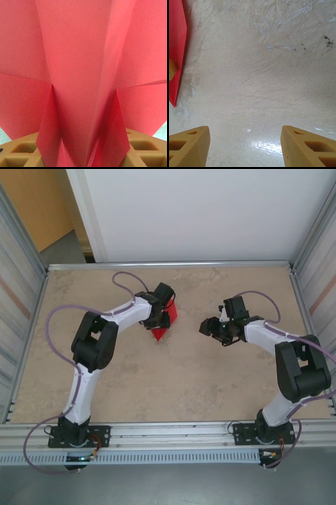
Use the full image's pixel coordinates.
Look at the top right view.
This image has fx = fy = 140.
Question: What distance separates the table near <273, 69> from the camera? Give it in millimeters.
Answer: 134

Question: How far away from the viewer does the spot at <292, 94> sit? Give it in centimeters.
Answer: 12.7

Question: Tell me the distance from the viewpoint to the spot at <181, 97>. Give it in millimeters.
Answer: 221

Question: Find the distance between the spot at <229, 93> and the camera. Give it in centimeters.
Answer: 16.6

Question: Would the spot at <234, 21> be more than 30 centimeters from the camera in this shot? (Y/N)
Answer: N

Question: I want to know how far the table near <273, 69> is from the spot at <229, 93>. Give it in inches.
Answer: 2.5

